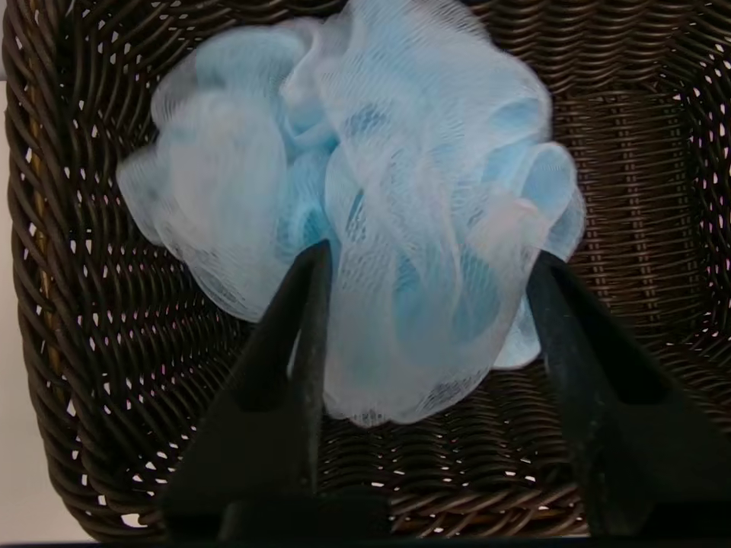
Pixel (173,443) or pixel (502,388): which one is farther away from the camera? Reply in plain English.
That's pixel (502,388).

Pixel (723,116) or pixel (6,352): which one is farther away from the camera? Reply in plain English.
That's pixel (6,352).

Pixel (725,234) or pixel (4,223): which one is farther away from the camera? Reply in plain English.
That's pixel (4,223).

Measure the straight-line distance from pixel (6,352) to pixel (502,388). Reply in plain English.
I'd say 25.3 cm.

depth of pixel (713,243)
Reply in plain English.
23.3 cm from the camera.

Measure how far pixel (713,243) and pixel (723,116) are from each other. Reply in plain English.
Close to 6.1 cm.

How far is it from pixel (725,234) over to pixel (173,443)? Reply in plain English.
approx 25.9 cm

